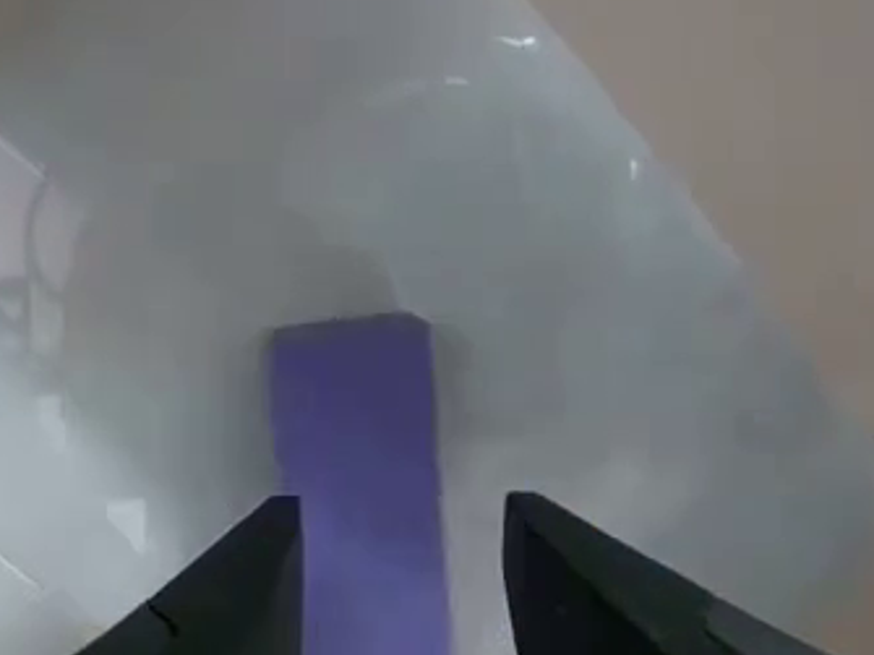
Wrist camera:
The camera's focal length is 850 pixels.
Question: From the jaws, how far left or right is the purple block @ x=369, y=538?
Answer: Left by 0.5 centimetres

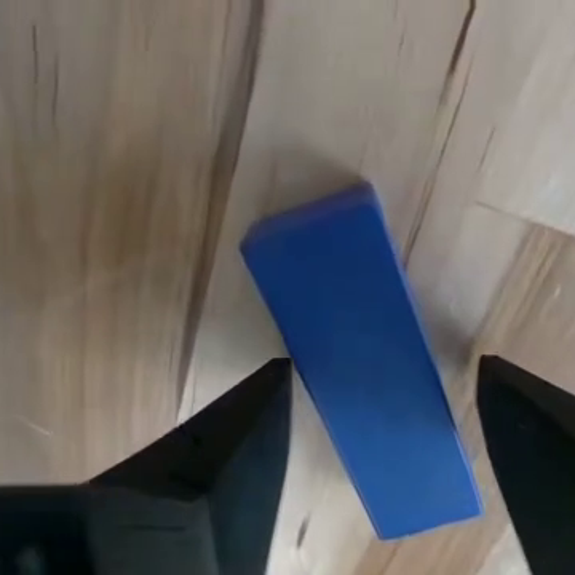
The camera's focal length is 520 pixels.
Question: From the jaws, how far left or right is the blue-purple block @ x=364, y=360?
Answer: Left by 0.6 centimetres

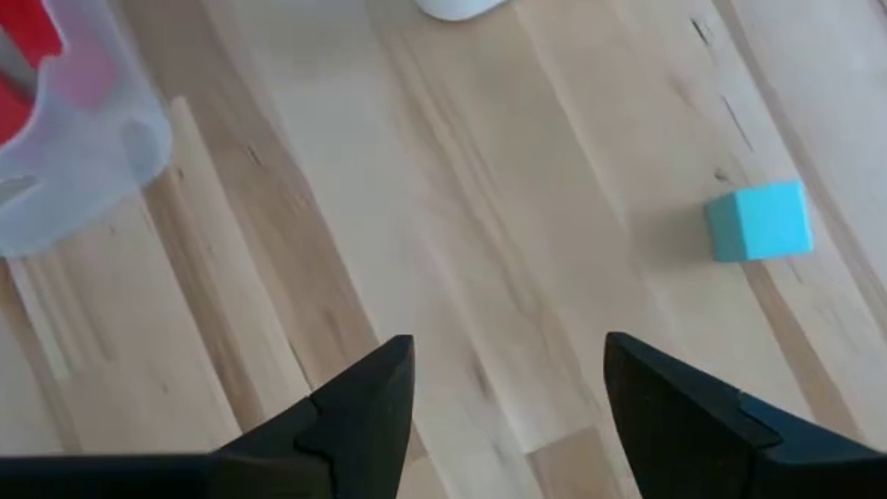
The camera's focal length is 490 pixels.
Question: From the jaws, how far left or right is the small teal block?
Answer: Right by 11.3 centimetres

